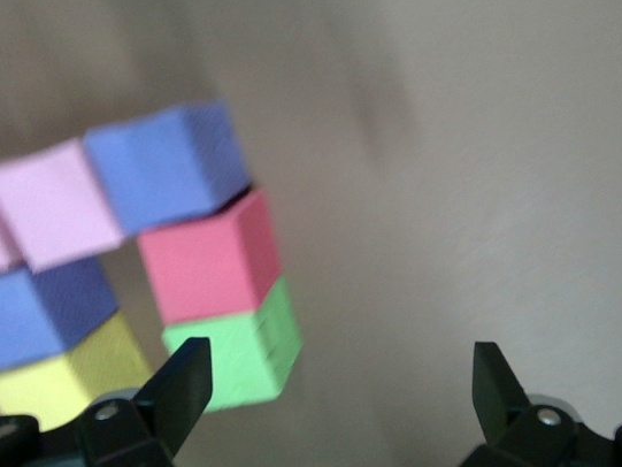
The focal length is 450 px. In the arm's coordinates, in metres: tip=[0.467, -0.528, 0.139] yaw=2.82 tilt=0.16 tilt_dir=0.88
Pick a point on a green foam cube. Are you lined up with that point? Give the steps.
Green foam cube: at (256, 345)
Spot straight below the gripper: (368, 235)
Gap right in the image ≈ -0.065 m
Gap up in the image ≈ -0.050 m
Image right, in the arm's axes = (cos(yaw), sin(yaw)) = (cos(2.82), sin(2.82)) = (-0.949, 0.316)
Image up, in the arm's axes = (-sin(yaw), cos(yaw)) = (-0.316, -0.949)
Move = gap right × image right + gap up × image up = -0.065 × (-0.949, 0.316) + (-0.050) × (-0.316, -0.949) = (0.077, 0.027) m
New position = tip + move = (0.467, -0.528) + (0.077, 0.027) = (0.544, -0.501) m
Length of the move = √(0.077² + 0.027²) = 0.082 m
Lined up (within 0.02 m)? 0.082 ≥ 0.02, so no
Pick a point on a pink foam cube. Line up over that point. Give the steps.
Pink foam cube: at (213, 266)
Spot straight below the gripper: (368, 235)
Gap right in the image ≈ -0.087 m
Gap up in the image ≈ 0.001 m
Image right, in the arm's axes = (cos(yaw), sin(yaw)) = (cos(2.82), sin(2.82)) = (-0.949, 0.316)
Image up, in the arm's axes = (-sin(yaw), cos(yaw)) = (-0.316, -0.949)
Move = gap right × image right + gap up × image up = -0.087 × (-0.949, 0.316) + 0.001 × (-0.316, -0.949) = (0.082, -0.028) m
New position = tip + move = (0.467, -0.528) + (0.082, -0.028) = (0.549, -0.556) m
Length of the move = √(0.082² + (-0.028)²) = 0.087 m
Lined up already (within 0.02 m)? 0.087 ≥ 0.02, so no
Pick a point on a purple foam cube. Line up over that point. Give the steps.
Purple foam cube: at (54, 306)
Spot straight below the gripper: (368, 235)
Gap right in the image ≈ -0.197 m
Gap up in the image ≈ -0.031 m
Image right, in the arm's axes = (cos(yaw), sin(yaw)) = (cos(2.82), sin(2.82)) = (-0.949, 0.316)
Image up, in the arm's axes = (-sin(yaw), cos(yaw)) = (-0.316, -0.949)
Move = gap right × image right + gap up × image up = -0.197 × (-0.949, 0.316) + (-0.031) × (-0.316, -0.949) = (0.197, -0.033) m
New position = tip + move = (0.467, -0.528) + (0.197, -0.033) = (0.664, -0.561) m
Length of the move = √(0.197² + (-0.033)²) = 0.200 m
Lined up already (within 0.02 m)? 0.200 ≥ 0.02, so no
